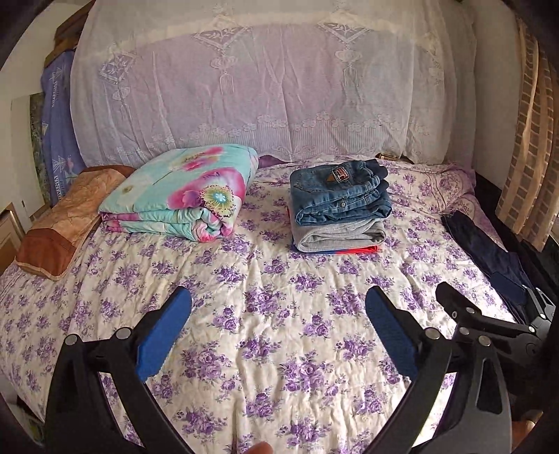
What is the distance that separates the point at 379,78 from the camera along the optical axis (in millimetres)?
567

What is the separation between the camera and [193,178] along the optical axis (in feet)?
1.779

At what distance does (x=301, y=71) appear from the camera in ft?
1.996

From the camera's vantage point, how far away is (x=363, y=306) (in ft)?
1.210

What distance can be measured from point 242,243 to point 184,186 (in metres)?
0.211

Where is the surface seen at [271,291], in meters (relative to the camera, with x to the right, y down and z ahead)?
(-0.012, 0.120, 0.403)

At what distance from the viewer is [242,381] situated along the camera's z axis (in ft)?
0.832

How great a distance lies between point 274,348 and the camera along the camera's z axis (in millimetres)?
306

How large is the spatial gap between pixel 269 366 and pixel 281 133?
29.42 inches

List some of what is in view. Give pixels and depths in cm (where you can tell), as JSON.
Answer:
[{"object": "white lace cloth", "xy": [252, 80]}, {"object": "bed", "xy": [265, 335], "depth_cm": 32.7}]

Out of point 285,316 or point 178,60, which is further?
point 178,60

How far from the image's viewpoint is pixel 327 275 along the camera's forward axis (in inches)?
17.17

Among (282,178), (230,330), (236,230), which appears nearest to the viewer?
(230,330)

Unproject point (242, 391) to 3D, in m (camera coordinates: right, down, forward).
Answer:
(-0.050, 0.230, 0.239)

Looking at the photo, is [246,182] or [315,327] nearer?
[315,327]

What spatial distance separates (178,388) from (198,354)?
67 mm

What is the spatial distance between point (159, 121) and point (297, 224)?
694mm

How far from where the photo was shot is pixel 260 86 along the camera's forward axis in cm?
64.6
